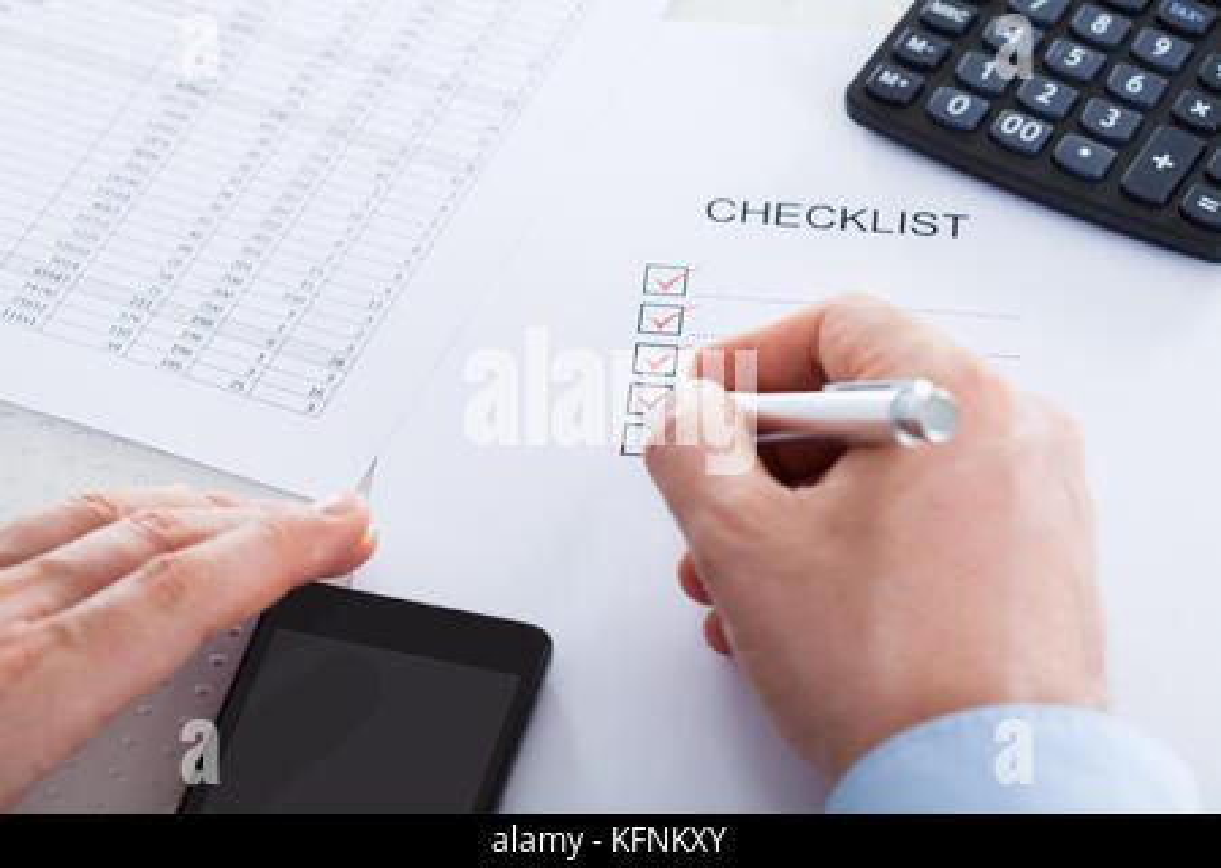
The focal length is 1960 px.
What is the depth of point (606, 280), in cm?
57.5
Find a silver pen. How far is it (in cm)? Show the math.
Location: (856, 413)
Edge pixels: (742, 408), (956, 413)
Size in pixels = √((956 − 742)² + (413 − 408)²) = 214 px
True size ≈ 4.9 cm
Depth = focal length × true size / size in pixels = 1960 × 4.9 / 214 = 44.9 cm
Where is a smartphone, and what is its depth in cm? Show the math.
Location: (373, 709)
Edge pixels: (202, 755), (541, 676)
Size in pixels = √((541 − 202)² + (755 − 676)²) = 348 px
True size ≈ 8.6 cm
Depth = focal length × true size / size in pixels = 1960 × 8.6 / 348 = 48.4 cm
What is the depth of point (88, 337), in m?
0.573
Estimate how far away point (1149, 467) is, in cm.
52.4
